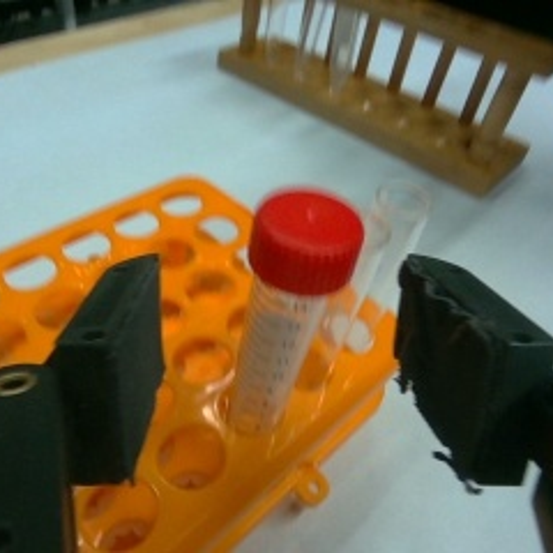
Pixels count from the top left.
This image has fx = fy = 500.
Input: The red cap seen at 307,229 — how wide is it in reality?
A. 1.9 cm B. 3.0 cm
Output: A
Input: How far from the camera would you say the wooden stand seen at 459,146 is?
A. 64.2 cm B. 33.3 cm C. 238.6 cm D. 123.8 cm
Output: B
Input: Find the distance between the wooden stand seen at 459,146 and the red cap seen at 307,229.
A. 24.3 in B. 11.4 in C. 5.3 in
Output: B
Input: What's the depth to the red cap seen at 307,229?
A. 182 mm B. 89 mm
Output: B
